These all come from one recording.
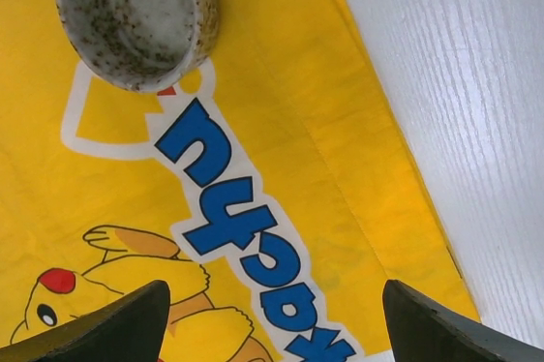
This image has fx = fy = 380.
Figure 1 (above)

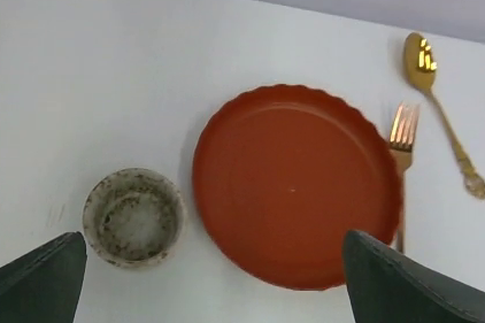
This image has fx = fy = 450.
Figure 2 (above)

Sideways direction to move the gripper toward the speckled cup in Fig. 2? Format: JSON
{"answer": "left"}
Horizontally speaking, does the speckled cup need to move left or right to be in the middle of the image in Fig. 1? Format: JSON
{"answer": "right"}
